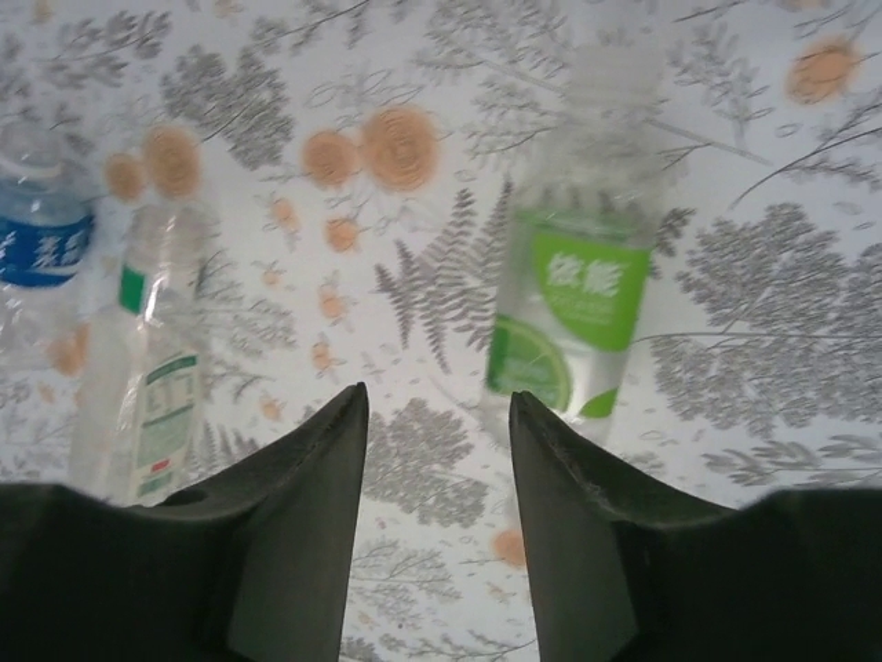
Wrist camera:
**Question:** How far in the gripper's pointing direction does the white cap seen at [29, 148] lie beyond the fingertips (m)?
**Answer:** 0.192 m

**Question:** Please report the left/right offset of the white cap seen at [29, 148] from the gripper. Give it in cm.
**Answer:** 23.4 cm to the left

